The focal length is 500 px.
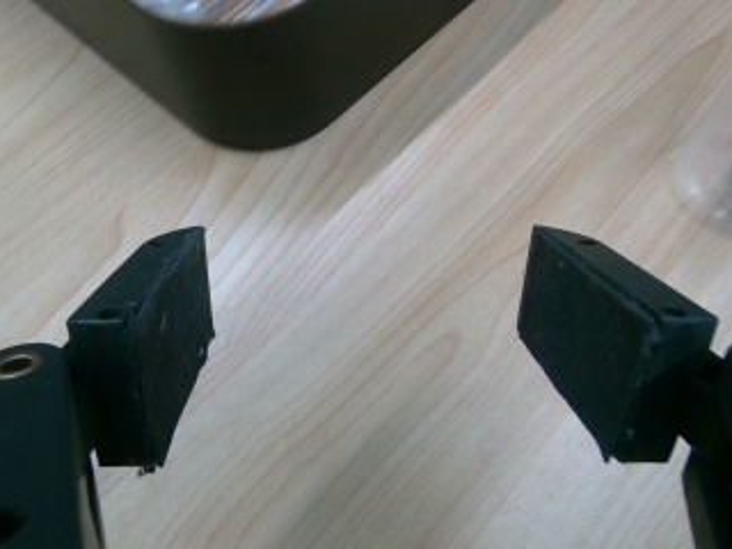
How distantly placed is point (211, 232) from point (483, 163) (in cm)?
11.2

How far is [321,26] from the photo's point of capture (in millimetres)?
165

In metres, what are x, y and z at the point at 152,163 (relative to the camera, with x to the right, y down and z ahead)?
(-0.090, -0.047, 0.203)

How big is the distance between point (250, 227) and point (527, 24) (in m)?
0.165

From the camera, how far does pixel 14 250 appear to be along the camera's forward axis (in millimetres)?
184

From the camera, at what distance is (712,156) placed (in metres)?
0.207

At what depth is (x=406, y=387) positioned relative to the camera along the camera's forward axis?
0.166 meters

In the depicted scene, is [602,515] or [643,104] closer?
[602,515]

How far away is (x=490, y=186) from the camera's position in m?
0.199

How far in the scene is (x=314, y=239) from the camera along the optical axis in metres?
0.188

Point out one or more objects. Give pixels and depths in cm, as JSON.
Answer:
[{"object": "dark tray", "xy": [248, 92], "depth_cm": 17.4}]

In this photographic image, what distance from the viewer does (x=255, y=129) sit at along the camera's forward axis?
0.192 meters

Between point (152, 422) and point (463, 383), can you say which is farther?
point (463, 383)

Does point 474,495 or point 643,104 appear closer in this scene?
point 474,495

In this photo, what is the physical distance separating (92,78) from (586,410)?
24.5 cm

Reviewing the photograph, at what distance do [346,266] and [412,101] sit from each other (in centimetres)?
8.5

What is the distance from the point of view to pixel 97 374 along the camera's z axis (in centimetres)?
7.0

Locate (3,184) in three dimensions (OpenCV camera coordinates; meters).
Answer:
(-0.153, -0.038, 0.198)
